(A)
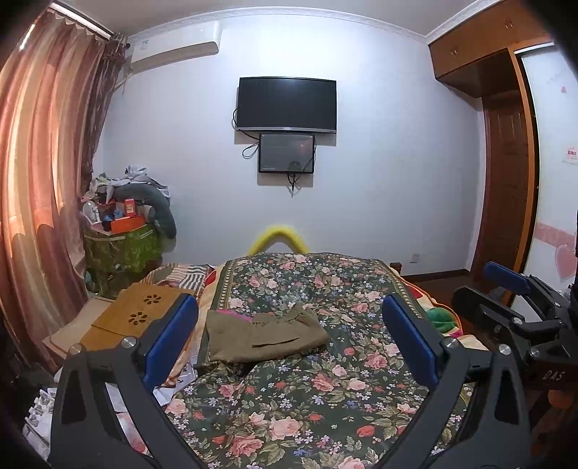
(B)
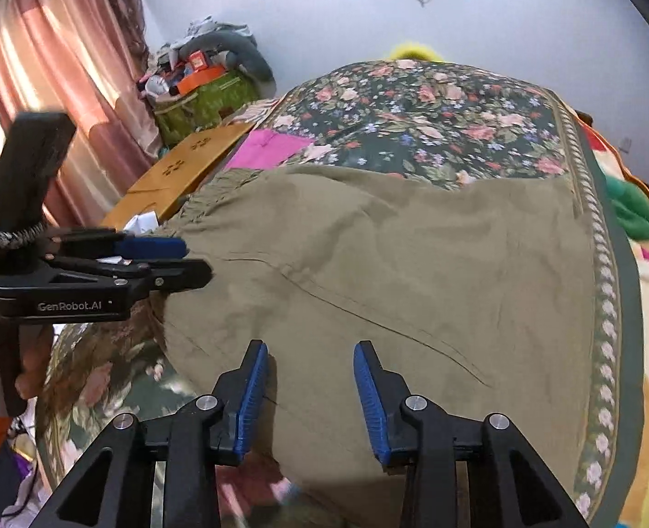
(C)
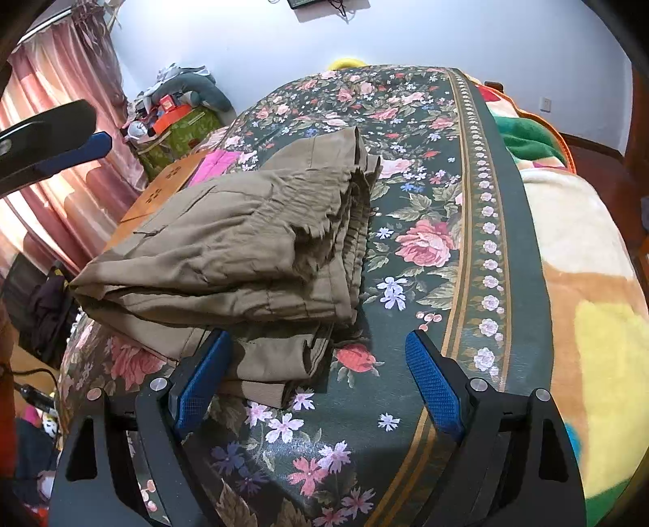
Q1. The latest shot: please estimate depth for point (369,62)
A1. Its depth is about 1.05 meters.

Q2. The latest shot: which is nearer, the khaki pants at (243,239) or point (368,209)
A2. Going with the khaki pants at (243,239).

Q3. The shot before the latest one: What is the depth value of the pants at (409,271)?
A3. The depth is 0.17 meters.

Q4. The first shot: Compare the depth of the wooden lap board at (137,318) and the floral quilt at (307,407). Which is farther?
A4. The wooden lap board is the more distant one.

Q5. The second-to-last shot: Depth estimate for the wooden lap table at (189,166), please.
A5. Roughly 0.70 meters from the viewpoint.

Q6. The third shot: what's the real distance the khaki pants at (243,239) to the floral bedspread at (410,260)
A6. I'd say 0.12 meters.

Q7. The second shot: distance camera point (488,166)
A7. I'd say 0.34 meters.

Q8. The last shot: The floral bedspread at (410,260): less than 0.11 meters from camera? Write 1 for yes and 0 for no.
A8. 0

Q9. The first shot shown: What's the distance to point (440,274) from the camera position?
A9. Close to 1.95 meters.

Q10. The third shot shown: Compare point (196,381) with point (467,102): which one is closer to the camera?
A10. That would be point (196,381).

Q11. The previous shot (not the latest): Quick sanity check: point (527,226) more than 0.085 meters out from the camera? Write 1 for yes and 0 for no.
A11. 1

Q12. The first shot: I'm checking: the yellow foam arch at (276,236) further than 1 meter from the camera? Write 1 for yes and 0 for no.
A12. 1

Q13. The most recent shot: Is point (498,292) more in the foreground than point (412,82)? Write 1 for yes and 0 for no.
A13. 1

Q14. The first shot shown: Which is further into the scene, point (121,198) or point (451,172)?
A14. Point (451,172) is farther.

